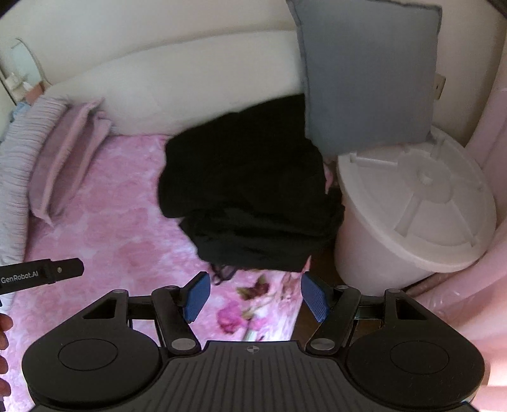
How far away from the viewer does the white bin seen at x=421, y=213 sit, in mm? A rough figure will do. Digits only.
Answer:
429
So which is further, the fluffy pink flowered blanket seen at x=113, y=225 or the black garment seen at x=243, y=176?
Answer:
fluffy pink flowered blanket
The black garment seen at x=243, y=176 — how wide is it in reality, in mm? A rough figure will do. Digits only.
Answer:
330
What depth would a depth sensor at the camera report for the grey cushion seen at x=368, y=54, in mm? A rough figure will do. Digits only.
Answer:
352
